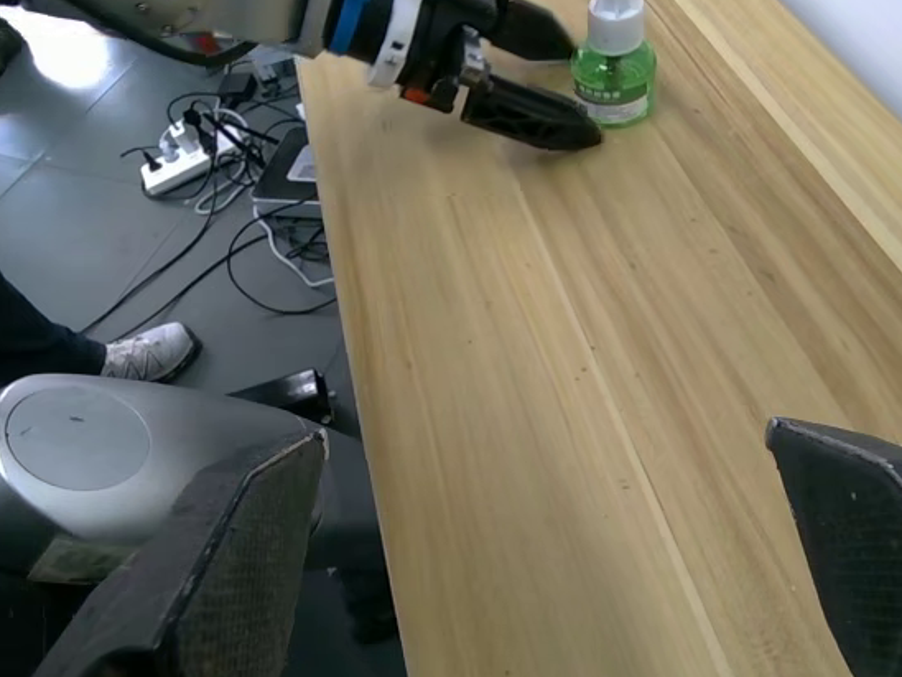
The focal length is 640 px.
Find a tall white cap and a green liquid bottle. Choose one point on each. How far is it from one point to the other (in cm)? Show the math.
Tall white cap: at (618, 9), depth ≈ 29.3 cm
Green liquid bottle: at (614, 66), depth ≈ 31.1 cm
Gap across the image ≈ 1.8 cm
Depth gap = 31.1 - 29.3 = 1.8 cm
Straight-line distance = √(gap across the image² + depth gap²) = √(1.8² + 1.8²) = 2.5 cm
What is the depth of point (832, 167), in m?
0.29
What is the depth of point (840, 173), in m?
0.29
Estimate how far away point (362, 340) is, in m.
0.28
